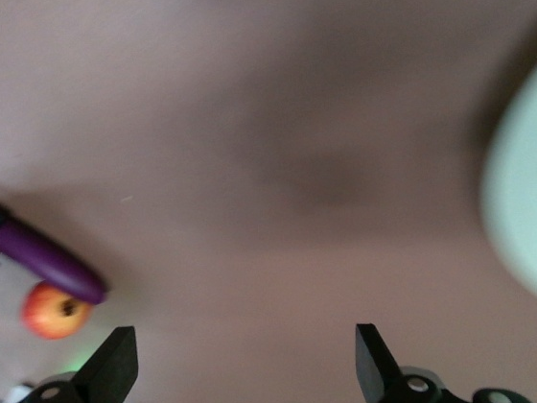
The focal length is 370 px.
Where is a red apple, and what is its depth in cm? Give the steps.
Pixel: (52, 314)
Endpoints: (25, 300), (80, 327)
Apparent span = √((80 - 25)² + (327 - 300)²) = 61 px
Real span ≈ 7.3 cm
Depth = focal length · real span / apparent span = 370 · 7.3 / 61 = 44.3 cm
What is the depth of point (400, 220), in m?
0.250
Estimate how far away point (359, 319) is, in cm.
33.2
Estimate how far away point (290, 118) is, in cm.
23.2
